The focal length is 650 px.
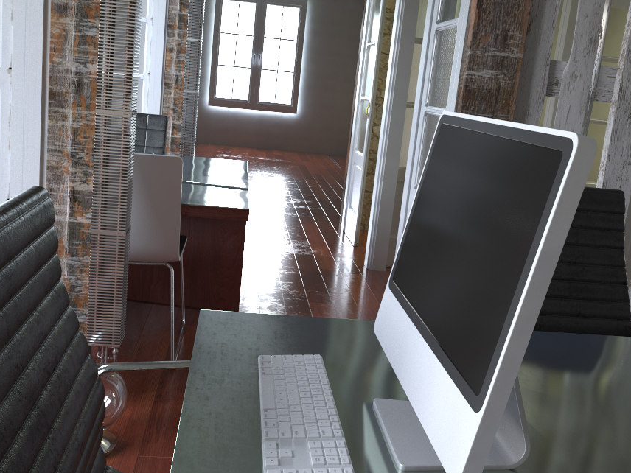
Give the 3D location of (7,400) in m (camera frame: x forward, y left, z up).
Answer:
(0.85, 0.40, -0.21)

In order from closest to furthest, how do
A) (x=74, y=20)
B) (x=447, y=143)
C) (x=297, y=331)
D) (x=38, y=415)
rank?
(x=38, y=415) < (x=447, y=143) < (x=297, y=331) < (x=74, y=20)

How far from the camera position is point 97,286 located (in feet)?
7.19

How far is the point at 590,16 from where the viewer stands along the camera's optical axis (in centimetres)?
212

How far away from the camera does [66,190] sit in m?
2.12

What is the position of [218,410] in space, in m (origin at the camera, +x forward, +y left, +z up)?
(1.02, 0.15, -0.27)

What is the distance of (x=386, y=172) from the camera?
446 cm

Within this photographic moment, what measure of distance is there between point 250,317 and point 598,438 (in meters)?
0.70

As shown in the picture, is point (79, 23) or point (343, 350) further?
point (79, 23)

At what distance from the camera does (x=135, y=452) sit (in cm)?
216

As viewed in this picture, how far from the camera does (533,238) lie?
2.35ft

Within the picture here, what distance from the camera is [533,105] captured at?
7.12ft

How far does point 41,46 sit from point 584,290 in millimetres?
1810

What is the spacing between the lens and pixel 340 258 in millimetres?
4842

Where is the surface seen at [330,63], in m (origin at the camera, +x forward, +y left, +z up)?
(11.56, -0.27, 3.09)

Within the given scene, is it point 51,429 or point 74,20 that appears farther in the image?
point 74,20

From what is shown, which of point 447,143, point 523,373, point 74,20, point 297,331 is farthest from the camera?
point 74,20

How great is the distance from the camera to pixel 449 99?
10.2 ft

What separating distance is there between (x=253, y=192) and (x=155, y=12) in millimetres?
2638

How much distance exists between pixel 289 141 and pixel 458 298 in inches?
437

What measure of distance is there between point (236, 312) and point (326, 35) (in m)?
10.7

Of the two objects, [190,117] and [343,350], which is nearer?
[343,350]

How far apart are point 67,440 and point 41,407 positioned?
0.29ft
